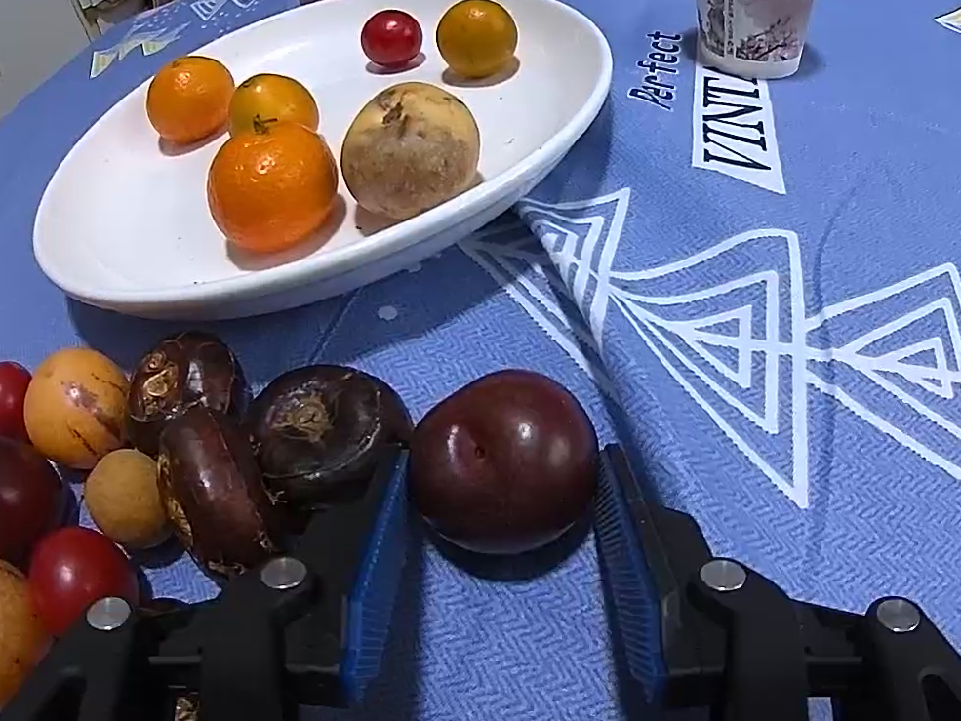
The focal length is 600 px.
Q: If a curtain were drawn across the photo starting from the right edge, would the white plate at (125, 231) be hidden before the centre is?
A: no
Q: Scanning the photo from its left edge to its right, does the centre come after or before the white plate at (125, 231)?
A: after
